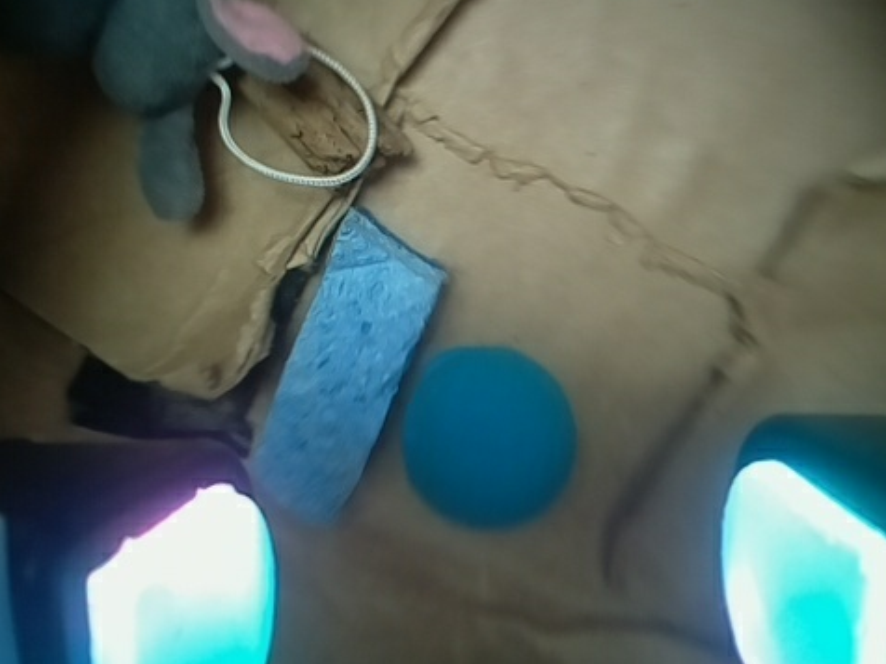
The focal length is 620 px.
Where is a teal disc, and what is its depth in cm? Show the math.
Position in the image: (492, 436)
Edges: (490, 346), (490, 529)
Apparent size = 529 − 346 = 183 px
Actual size ≈ 4.9 cm
Depth = focal length × actual size ÷ apparent size = 620 × 4.9 ÷ 183 = 16.6 cm
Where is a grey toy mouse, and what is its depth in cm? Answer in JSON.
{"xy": [175, 25], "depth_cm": 12.2}
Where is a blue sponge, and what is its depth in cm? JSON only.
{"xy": [345, 359], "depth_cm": 14.0}
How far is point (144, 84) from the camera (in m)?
0.127
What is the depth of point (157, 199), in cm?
13.6
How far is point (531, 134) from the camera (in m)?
0.155
